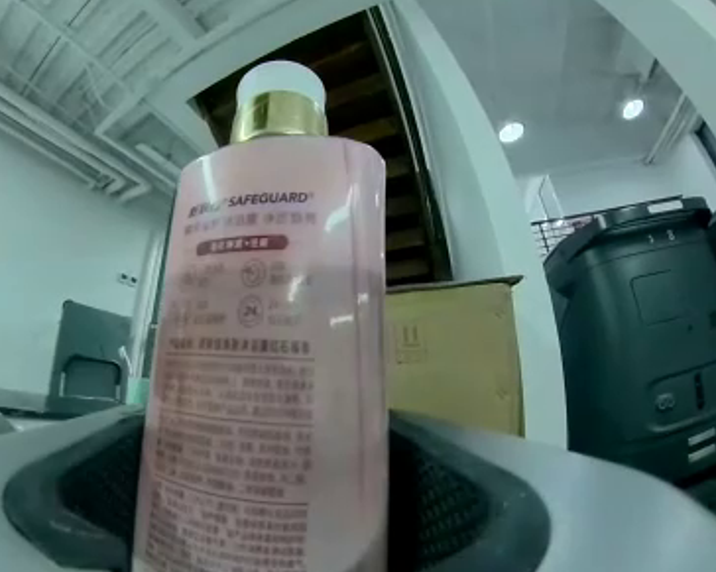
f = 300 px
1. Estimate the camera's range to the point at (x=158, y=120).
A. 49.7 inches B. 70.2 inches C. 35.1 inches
B.
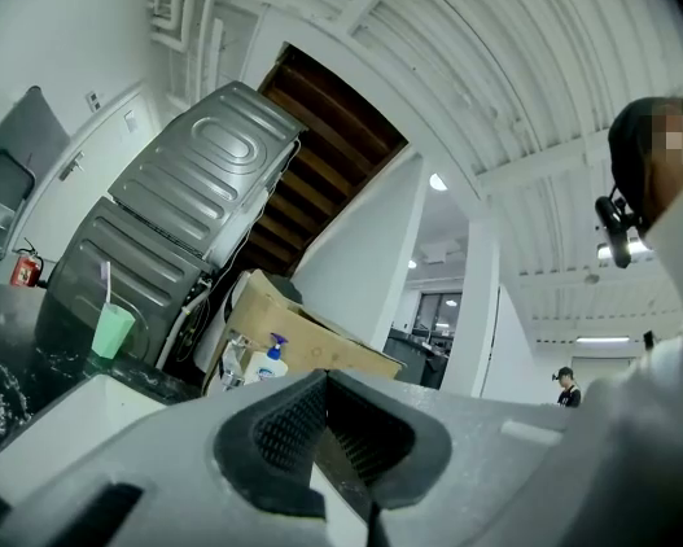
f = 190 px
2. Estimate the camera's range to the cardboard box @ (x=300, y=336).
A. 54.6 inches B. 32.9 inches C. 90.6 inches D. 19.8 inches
D.
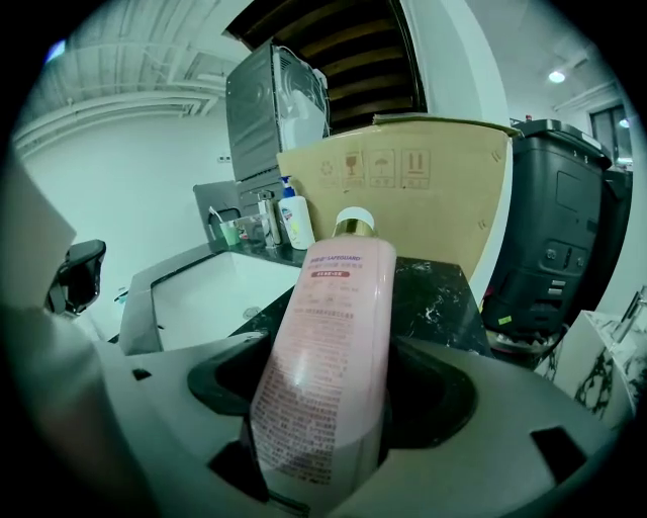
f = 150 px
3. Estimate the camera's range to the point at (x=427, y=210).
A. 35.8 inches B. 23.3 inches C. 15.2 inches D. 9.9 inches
D.
